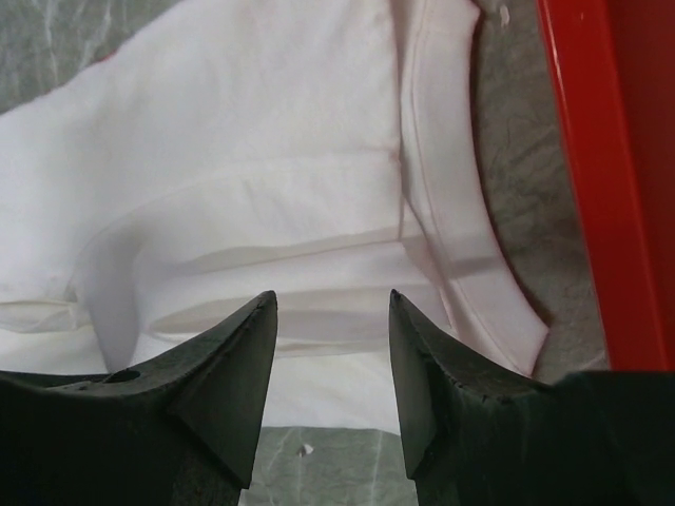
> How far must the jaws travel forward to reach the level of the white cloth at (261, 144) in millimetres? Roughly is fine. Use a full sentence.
Along the gripper's pointing direction, the white cloth lies ahead of the fingertips by 103 mm.
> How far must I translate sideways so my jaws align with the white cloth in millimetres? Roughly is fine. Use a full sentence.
Centering the tool tip on the white cloth calls for a sideways translation of 41 mm to the left.
